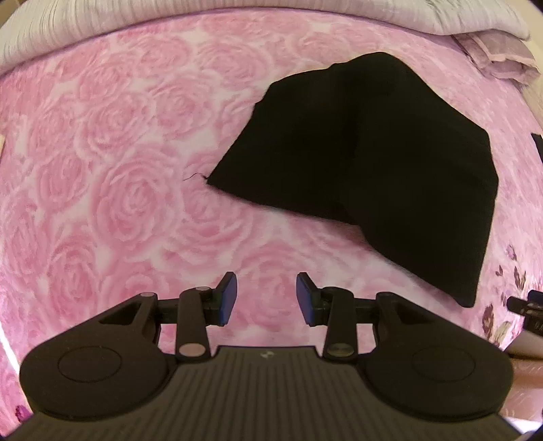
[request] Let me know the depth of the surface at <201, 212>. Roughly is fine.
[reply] 28 centimeters.
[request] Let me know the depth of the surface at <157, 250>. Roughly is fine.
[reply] 26 centimeters.
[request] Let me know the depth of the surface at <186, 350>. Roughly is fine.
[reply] 6 centimeters.
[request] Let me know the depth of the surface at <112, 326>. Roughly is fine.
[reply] 6 centimeters.
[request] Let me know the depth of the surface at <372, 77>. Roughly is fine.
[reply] 33 centimeters.
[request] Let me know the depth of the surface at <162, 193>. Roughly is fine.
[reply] 28 centimeters.
